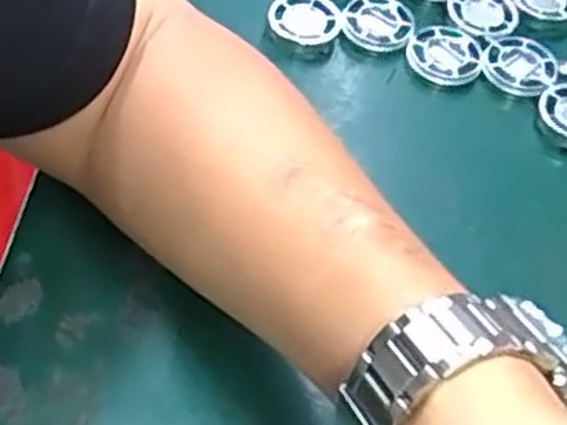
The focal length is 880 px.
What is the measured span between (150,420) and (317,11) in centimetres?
24.6

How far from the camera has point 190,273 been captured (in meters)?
0.328

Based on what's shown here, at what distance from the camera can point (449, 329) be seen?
23.9cm

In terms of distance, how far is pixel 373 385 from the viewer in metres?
0.242

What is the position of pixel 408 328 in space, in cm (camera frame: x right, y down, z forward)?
(3.2, 3.0, 24.0)

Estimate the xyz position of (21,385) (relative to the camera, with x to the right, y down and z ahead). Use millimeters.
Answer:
(-108, 71, 352)

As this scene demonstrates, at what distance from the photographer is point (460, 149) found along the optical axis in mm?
468

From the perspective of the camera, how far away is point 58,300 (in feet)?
1.237

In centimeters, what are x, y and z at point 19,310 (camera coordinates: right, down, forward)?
(-11.5, 4.2, 37.3)

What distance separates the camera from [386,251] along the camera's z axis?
0.870 ft

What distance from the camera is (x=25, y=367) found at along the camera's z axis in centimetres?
35.7

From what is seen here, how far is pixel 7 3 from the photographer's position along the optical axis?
27.5cm

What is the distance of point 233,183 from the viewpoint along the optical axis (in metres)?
0.296
